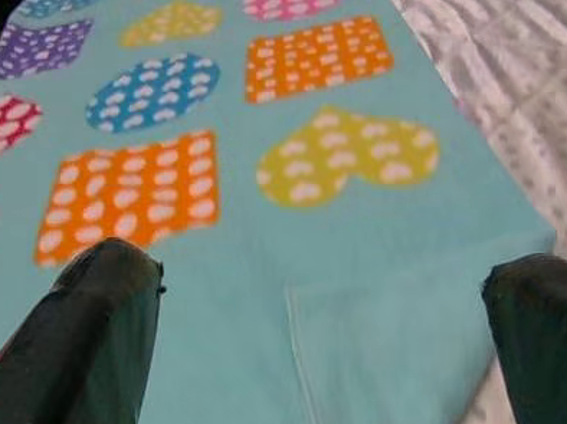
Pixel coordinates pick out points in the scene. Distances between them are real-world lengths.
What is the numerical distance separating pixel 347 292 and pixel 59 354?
0.868 feet

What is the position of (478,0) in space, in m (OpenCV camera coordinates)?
(0.198, -0.214, 0.604)

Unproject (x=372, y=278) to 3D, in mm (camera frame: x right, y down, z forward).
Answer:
(50, 37, 326)

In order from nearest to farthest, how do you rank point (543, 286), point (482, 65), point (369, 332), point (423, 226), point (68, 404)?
1. point (68, 404)
2. point (543, 286)
3. point (369, 332)
4. point (423, 226)
5. point (482, 65)

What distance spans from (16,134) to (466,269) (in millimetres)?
445

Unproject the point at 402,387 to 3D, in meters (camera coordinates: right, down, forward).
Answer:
(0.055, 0.082, 0.267)

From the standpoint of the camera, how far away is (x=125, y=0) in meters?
0.809

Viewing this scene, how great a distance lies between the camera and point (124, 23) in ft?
2.444

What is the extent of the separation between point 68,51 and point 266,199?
0.432 metres

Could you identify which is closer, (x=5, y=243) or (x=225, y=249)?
(x=225, y=249)

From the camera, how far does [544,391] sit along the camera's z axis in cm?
8.3

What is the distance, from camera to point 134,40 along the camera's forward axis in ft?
2.277

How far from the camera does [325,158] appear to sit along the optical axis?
0.431 m

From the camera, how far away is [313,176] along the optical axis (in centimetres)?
41.7

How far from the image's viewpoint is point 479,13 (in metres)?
0.580

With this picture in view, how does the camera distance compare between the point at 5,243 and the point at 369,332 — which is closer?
the point at 369,332

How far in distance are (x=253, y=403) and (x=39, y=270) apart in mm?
198

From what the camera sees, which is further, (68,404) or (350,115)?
(350,115)

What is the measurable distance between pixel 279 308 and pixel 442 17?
39.6 centimetres

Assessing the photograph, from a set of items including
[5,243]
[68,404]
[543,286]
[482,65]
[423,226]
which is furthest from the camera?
[482,65]

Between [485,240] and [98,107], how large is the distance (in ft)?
1.319

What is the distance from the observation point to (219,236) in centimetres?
38.2

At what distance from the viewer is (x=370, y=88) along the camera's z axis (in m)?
0.502
